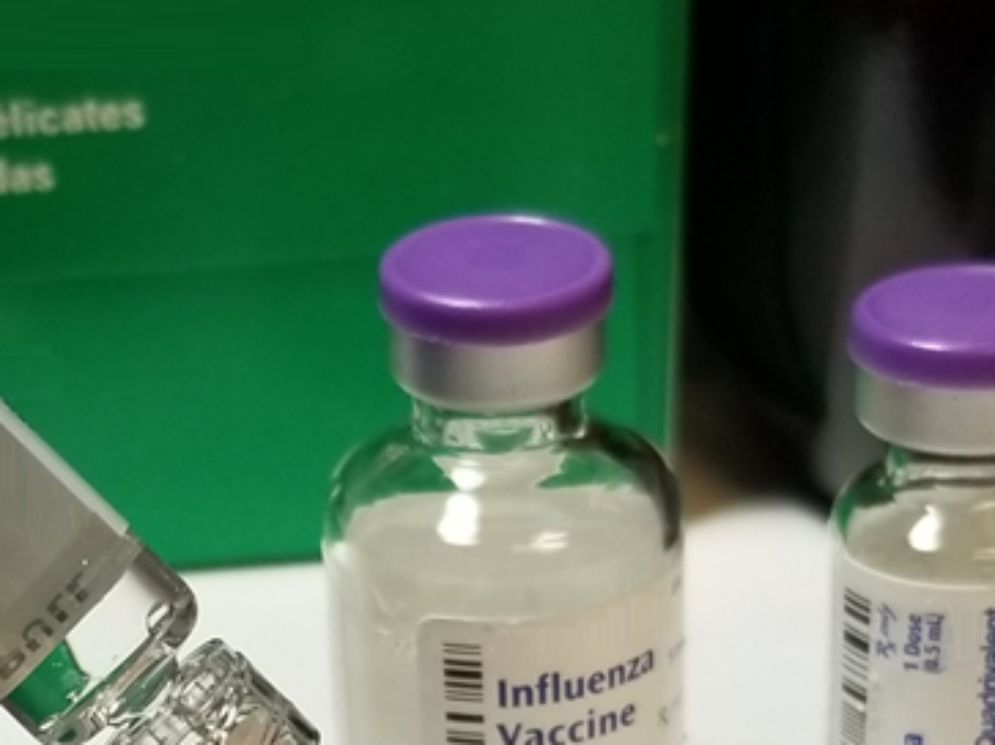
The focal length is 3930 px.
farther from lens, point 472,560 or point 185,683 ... point 472,560
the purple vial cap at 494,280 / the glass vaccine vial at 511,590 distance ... 0.022 m
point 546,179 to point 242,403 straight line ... 0.026 m
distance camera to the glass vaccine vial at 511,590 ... 0.240 m
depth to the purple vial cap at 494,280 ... 0.228 m
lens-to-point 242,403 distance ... 0.273 m
